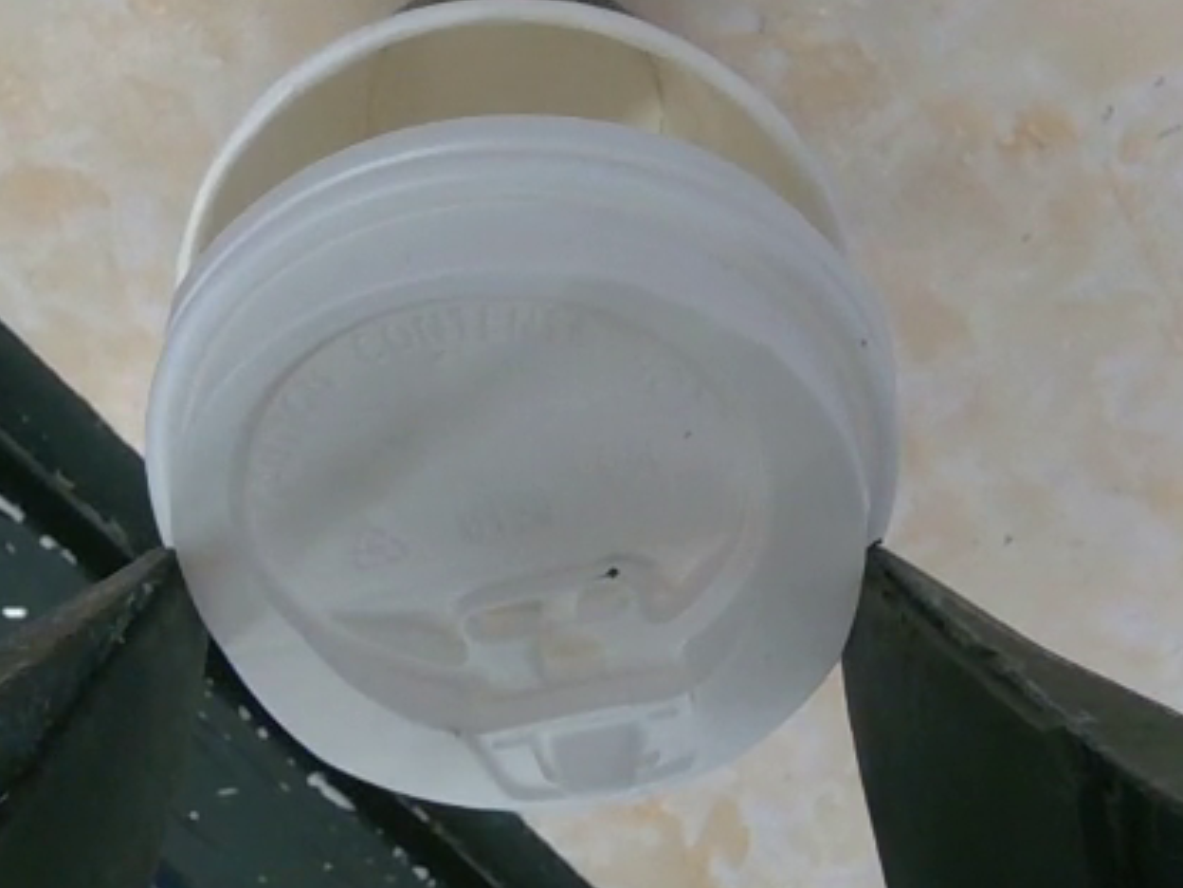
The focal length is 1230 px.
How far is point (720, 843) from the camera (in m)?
0.362
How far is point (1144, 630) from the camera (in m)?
0.328
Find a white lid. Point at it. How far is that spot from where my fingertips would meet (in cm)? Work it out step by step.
Where the fingertips would meet: pixel (522, 569), depth ≈ 14.9 cm
White lid: pixel (524, 439), depth ≈ 13.0 cm
Forward = object depth - fingertip depth = 13.0 - 14.9 = -1.9 cm
Right of the fingertips ≈ 0.1 cm
Down from the fingertips ≈ -1.6 cm
Total distance = √(forward² + right² + down²) = √((-1.9)² + 0.1² + (-1.6)²) = 2.5 cm
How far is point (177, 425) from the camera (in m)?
0.132
